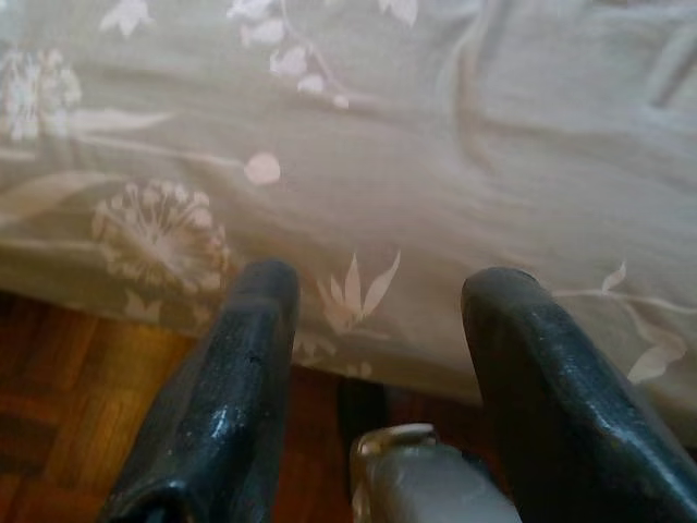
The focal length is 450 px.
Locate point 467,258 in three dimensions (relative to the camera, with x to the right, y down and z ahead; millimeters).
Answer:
(73, -1, 264)

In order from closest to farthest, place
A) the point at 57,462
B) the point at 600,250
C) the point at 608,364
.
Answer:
the point at 608,364
the point at 600,250
the point at 57,462

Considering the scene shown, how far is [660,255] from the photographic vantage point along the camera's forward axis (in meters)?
0.264

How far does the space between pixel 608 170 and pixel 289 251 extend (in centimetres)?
20.8

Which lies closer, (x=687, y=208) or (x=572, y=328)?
(x=572, y=328)

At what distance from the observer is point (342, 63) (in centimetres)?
28.1

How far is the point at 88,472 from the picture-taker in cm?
64.6

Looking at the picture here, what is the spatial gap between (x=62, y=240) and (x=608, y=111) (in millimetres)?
362

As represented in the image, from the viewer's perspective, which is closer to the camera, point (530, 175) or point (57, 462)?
point (530, 175)

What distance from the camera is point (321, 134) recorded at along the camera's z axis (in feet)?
0.889

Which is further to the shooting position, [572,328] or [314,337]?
[314,337]

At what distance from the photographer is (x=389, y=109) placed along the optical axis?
10.86 inches

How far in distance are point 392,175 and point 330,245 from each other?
2.26 inches

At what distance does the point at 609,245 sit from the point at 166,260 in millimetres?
275

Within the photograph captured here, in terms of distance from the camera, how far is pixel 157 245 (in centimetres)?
27.2

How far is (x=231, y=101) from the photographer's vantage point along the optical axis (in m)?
0.273

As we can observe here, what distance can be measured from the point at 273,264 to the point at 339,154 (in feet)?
0.599

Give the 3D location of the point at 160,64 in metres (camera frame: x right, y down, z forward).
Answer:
(-0.118, -0.124, 0.276)

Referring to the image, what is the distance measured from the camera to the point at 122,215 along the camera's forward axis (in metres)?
0.268

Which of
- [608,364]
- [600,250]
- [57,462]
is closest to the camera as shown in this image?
[608,364]

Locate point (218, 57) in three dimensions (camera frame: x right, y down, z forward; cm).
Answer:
(-8.2, -13.0, 27.8)

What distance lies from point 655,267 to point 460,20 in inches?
8.00

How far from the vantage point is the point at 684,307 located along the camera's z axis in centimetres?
26.2
